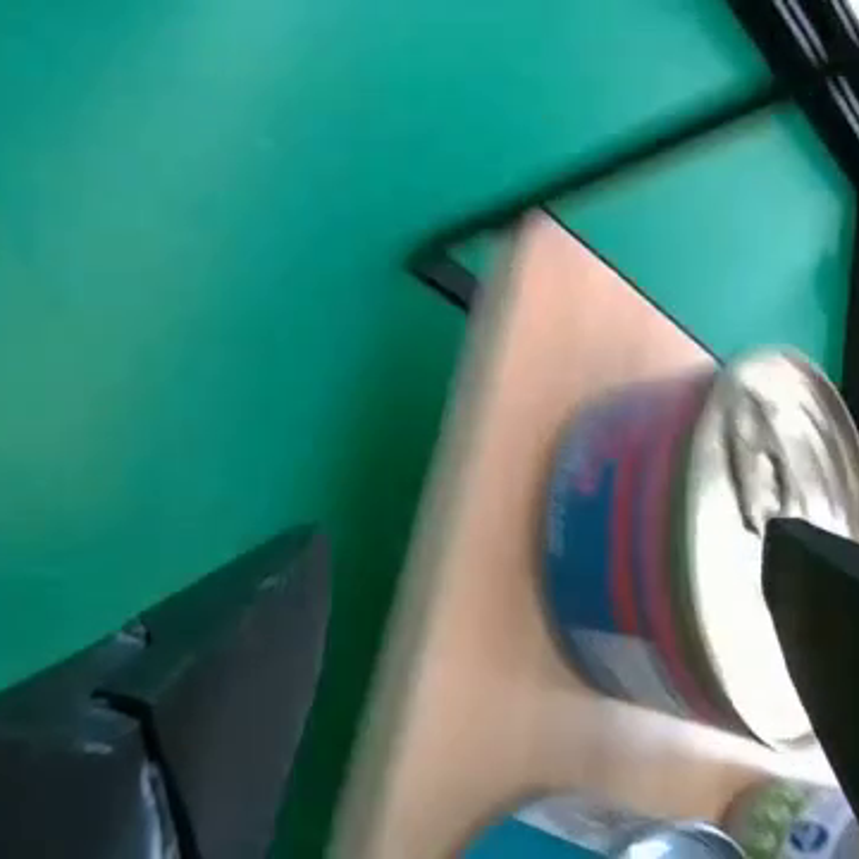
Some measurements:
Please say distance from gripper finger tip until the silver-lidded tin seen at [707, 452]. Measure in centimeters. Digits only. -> 6.1
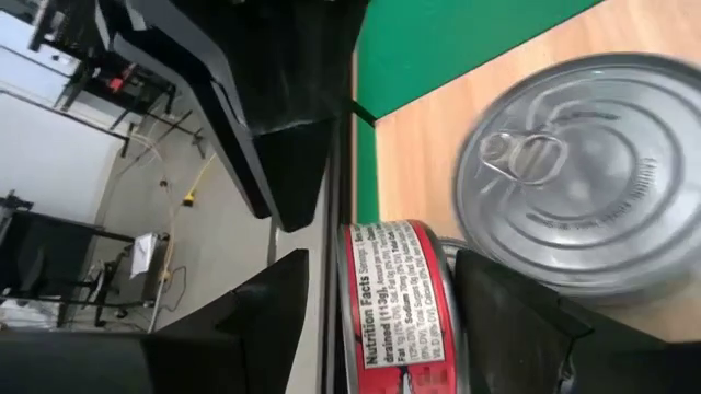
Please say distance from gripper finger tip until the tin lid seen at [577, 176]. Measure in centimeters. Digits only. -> 7.0
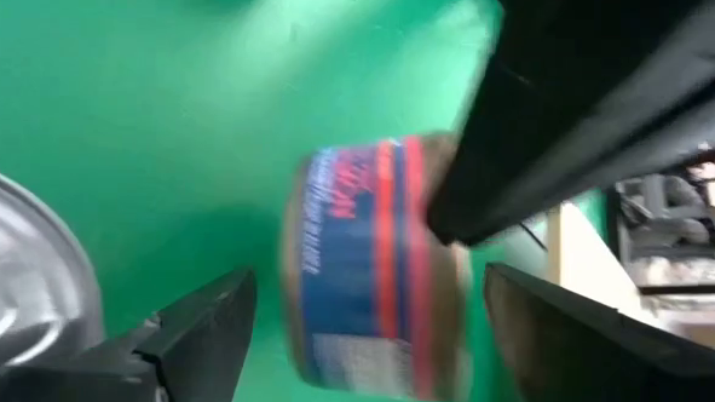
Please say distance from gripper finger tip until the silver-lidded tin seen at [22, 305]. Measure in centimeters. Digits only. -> 8.3
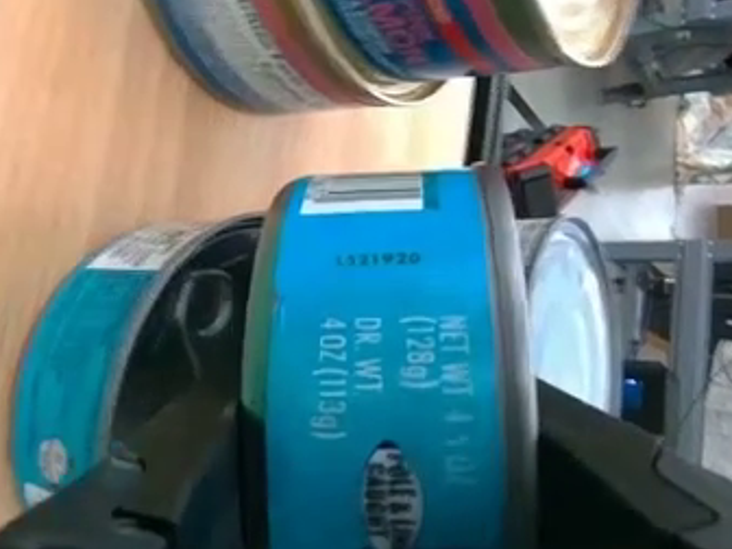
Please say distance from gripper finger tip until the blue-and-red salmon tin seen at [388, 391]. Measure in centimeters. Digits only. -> 2.7
